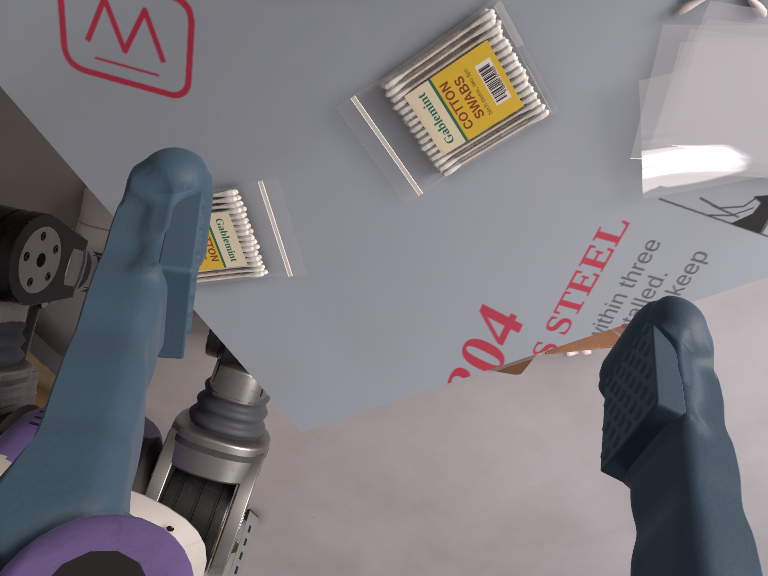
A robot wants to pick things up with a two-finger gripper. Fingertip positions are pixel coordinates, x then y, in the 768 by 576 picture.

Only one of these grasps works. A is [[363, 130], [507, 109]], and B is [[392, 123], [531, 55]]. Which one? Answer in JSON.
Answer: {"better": "B", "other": "finger_hits_object"}

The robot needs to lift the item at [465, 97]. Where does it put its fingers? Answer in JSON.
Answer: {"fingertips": [[401, 137], [530, 53]]}

